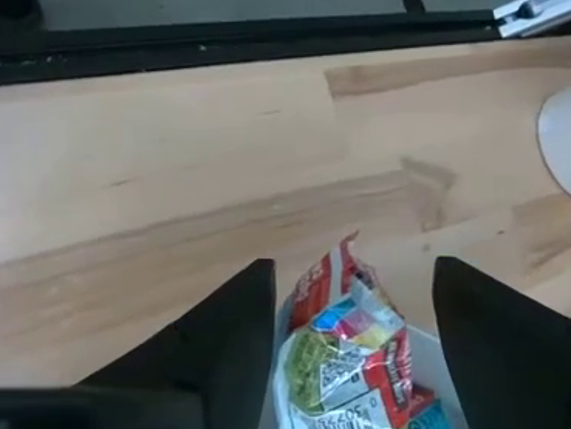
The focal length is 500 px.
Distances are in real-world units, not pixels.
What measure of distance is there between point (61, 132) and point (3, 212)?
0.117ft

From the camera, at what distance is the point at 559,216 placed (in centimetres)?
27.8

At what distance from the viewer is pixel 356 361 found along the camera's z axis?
109 mm

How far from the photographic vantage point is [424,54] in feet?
0.879

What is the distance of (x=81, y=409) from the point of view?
0.036 meters

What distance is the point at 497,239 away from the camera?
25.8 cm

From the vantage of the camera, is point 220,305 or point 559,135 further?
point 559,135

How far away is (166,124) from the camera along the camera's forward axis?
209 mm

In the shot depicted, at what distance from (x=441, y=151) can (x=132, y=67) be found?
15.5cm

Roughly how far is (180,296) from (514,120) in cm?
21.1

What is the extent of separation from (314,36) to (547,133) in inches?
5.76

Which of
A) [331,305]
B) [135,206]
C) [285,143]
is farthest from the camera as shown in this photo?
[285,143]

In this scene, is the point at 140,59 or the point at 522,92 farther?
the point at 522,92

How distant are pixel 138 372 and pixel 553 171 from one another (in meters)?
0.282

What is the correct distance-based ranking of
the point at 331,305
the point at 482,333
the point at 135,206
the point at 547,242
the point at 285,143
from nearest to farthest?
the point at 482,333 → the point at 331,305 → the point at 135,206 → the point at 285,143 → the point at 547,242

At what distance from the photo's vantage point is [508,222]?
0.263 m

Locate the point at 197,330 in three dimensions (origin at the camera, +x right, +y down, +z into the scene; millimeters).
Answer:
(-12, 16, 73)

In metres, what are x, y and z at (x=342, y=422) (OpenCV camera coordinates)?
(0.013, 0.047, 0.114)

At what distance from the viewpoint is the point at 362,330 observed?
10.7cm

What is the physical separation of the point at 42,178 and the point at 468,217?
19.4 centimetres

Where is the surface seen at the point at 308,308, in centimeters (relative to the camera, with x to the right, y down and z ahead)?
(0.5, 2.1, 11.3)

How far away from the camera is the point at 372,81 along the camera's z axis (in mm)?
251

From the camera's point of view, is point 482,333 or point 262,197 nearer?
point 482,333
